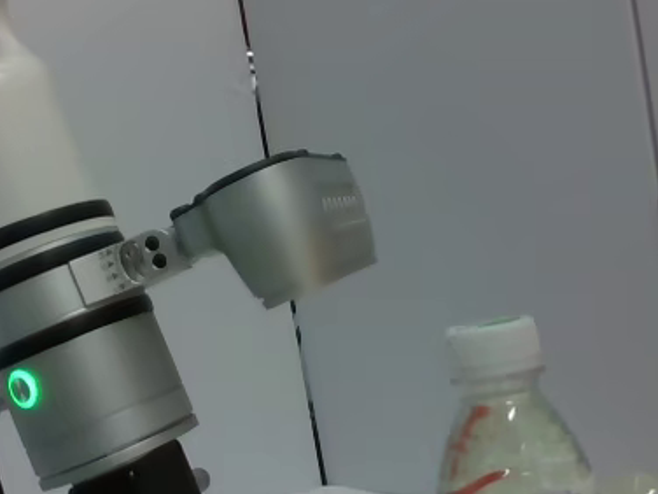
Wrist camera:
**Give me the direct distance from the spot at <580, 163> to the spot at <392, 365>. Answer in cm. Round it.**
25

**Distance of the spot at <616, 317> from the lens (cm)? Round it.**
65

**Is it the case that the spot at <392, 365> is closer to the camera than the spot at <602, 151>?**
No

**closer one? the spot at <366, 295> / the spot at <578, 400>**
spot at <578, 400>

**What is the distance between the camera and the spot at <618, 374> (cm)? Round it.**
66

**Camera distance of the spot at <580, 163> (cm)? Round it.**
66

